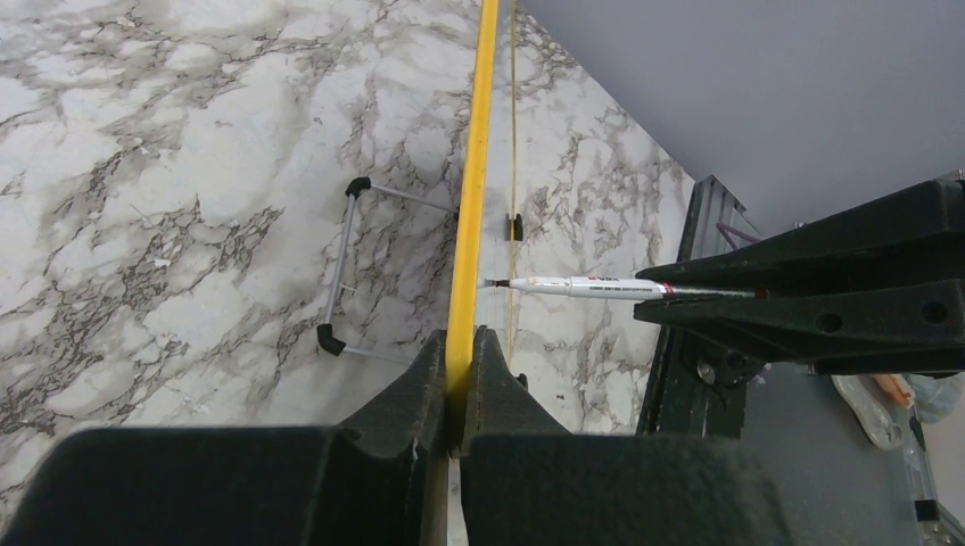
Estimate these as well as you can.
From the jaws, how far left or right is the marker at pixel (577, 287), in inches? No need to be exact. Right by 2 inches.
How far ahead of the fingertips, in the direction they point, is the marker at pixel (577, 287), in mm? 65 millimetres.
